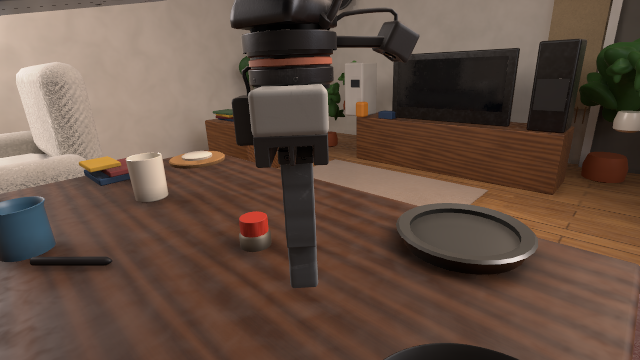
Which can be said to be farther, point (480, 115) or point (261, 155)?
point (480, 115)

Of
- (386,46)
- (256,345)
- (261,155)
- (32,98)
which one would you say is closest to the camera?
(261,155)

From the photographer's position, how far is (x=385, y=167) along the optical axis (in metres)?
3.872

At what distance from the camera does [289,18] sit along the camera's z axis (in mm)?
211

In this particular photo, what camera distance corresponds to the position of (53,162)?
1777 mm

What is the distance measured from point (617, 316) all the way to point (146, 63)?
15.613ft

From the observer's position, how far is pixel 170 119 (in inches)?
177.39

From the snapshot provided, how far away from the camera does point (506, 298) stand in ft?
1.597

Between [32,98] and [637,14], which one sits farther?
[637,14]

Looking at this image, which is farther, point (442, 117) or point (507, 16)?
point (507, 16)

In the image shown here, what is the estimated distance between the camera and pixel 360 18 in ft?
16.663

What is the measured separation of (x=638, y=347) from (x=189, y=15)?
5089mm

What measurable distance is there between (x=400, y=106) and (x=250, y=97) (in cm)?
375.7

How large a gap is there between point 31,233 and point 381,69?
4959 mm

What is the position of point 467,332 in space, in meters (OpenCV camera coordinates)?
(0.185, 0.191, 0.429)

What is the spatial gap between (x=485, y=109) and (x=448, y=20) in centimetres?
170.1

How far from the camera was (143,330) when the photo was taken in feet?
1.491

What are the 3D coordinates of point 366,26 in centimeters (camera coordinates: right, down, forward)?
(68.6, -226.3, 504.4)

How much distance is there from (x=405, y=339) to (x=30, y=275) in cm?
62.9

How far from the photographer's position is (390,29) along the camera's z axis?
255 mm

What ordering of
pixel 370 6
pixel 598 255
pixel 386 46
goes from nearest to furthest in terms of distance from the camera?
pixel 386 46
pixel 598 255
pixel 370 6

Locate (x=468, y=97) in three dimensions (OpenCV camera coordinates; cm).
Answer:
(140.8, -78.2, 324.4)

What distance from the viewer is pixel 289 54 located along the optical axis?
0.744ft
